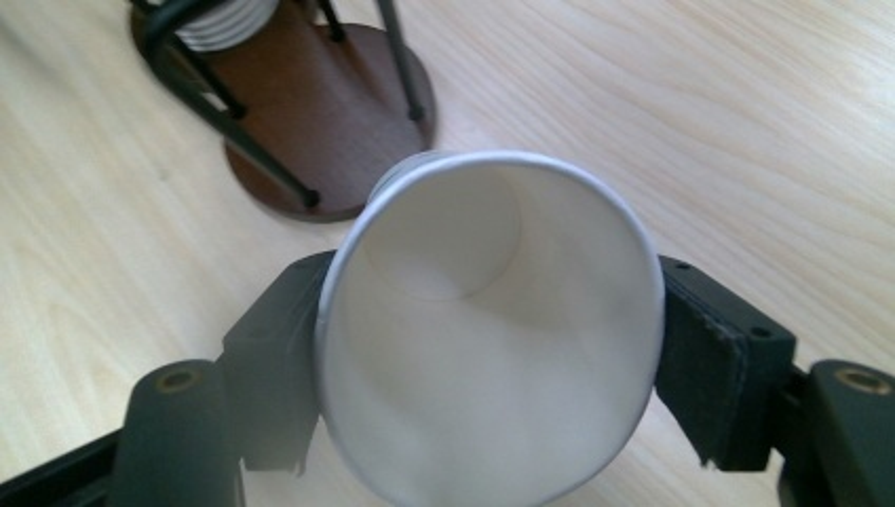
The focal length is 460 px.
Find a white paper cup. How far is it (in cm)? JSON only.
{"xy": [488, 324], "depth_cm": 14.1}
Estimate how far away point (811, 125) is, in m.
0.21
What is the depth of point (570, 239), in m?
0.11
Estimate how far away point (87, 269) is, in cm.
22.7
